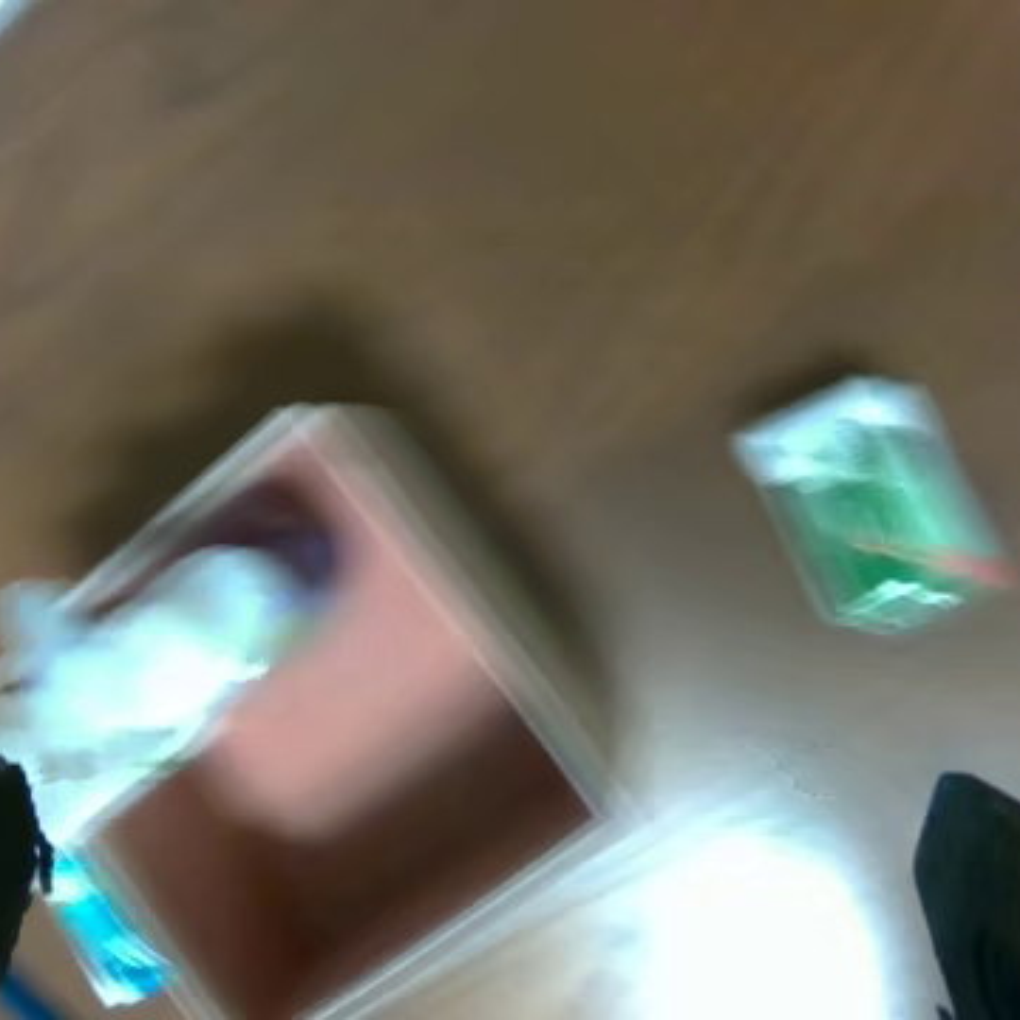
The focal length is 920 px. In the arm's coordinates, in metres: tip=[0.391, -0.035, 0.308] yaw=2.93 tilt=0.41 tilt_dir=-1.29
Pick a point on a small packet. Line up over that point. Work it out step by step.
Small packet: at (848, 457)
Spot straight below the gripper: (617, 539)
Offset right in the picture ≈ 0.090 m
Offset up in the picture ≈ 0.038 m
Picture right, in the arm's axes = (cos(yaw), sin(yaw)) = (cos(2.93), sin(2.93)) = (-0.978, 0.210)
Picture up, in the arm's axes = (-sin(yaw), cos(yaw)) = (-0.210, -0.978)
Move = offset right * picture right + offset up * picture up = 0.090 * (-0.978, 0.210) + 0.038 * (-0.210, -0.978) = (-0.096, -0.018) m
New position = tip + move = (0.391, -0.035) + (-0.096, -0.018) = (0.295, -0.053) m
Distance to move = sqrt((-0.096)^2 + (-0.018)^2) = 0.098 m
Lined up to begin with (within 0.02 m)? 0.098 >= 0.02, so no
